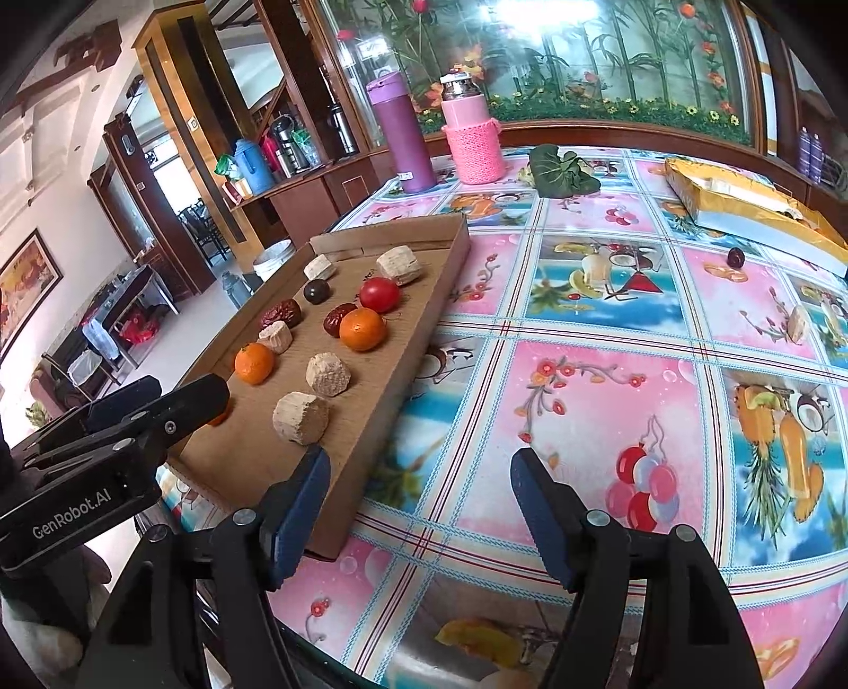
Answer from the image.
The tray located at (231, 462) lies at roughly 20.4 cm from the camera.
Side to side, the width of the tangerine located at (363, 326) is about 3.3 cm.
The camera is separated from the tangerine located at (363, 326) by 22.5 cm.
